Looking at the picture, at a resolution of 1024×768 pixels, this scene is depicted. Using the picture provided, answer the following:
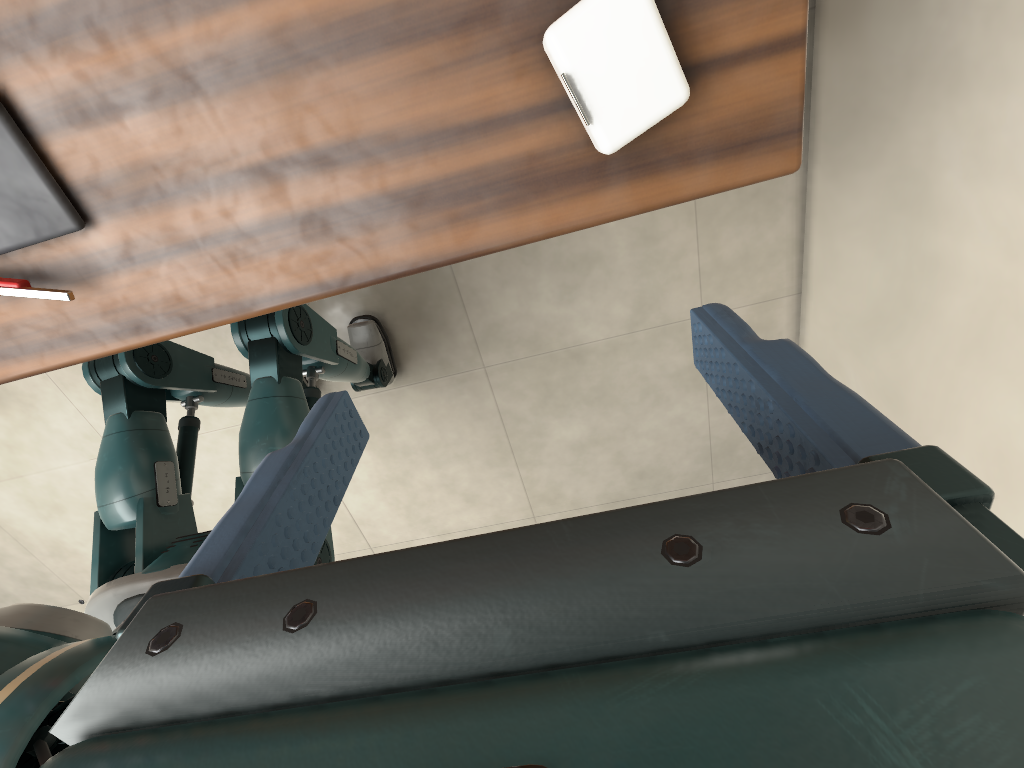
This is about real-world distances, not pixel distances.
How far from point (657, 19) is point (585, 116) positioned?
0.069 meters

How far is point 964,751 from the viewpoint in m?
0.035

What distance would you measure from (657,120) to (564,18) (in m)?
0.089

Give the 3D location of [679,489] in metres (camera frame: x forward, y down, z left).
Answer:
(1.544, 0.347, -0.551)

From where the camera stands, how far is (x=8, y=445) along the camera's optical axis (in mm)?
1451

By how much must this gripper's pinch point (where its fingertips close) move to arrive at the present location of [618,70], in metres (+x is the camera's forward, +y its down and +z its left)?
(0.159, -0.206, -0.069)

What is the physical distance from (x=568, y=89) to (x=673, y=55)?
0.234ft

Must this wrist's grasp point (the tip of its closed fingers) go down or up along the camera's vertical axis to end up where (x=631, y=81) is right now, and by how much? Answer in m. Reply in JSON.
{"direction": "up", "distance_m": 0.201}

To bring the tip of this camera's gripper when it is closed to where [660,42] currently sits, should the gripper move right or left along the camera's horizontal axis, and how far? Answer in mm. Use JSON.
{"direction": "right", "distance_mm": 95}

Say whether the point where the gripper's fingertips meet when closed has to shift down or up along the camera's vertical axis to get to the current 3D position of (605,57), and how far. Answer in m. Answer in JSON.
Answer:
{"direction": "up", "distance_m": 0.212}

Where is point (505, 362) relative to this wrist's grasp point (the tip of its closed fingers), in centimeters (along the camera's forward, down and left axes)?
(115.4, -5.8, 2.0)

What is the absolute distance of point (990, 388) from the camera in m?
0.720

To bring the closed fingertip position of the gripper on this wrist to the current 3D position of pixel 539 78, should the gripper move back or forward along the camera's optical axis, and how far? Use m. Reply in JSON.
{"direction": "forward", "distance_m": 0.191}

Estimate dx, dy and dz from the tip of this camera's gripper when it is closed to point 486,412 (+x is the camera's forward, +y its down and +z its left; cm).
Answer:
(123.8, 8.7, 7.7)

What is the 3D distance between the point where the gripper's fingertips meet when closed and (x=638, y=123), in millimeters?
265

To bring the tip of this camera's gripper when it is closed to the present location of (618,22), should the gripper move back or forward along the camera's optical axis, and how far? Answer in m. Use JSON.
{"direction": "forward", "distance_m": 0.147}

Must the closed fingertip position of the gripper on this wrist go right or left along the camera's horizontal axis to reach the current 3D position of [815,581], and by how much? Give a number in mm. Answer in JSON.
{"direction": "right", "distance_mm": 30}

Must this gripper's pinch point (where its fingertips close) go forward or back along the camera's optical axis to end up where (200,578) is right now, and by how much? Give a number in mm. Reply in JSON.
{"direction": "back", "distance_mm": 64}

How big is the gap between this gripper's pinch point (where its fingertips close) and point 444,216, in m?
0.283

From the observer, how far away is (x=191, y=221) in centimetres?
39.4
